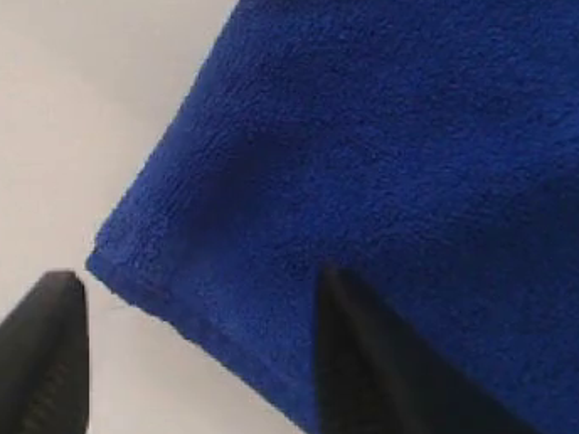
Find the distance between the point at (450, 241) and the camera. Estimated at 0.156 metres.
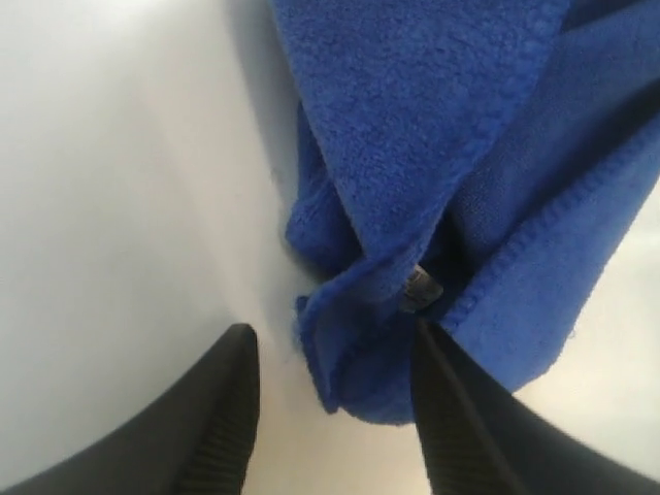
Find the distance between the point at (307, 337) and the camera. Estimated at 0.129 metres.
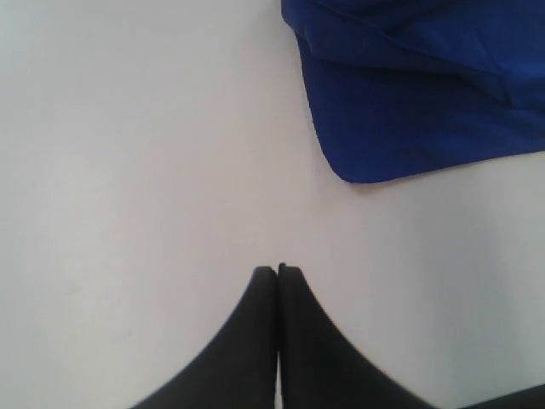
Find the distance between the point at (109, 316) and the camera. Estimated at 0.316 metres.
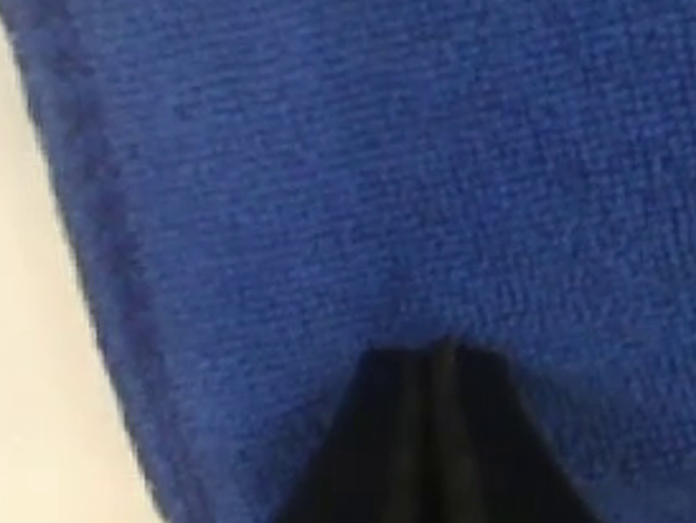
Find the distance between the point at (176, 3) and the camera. Estimated at 0.108 metres.
